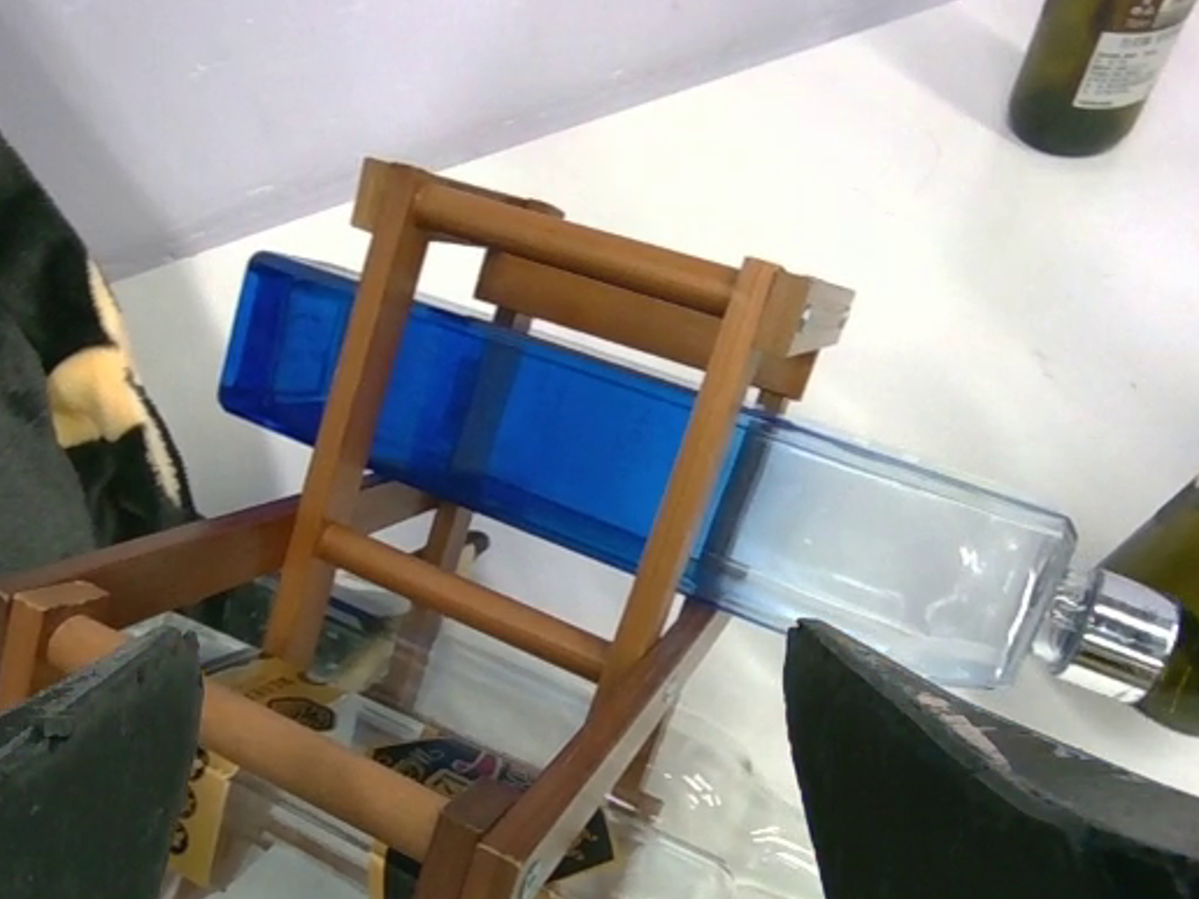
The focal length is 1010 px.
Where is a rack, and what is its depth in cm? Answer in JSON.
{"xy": [721, 319], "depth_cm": 25.9}
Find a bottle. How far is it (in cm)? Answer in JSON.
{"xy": [1118, 5], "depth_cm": 53.2}
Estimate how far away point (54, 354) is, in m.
0.37
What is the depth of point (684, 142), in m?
0.65
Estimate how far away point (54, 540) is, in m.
0.34
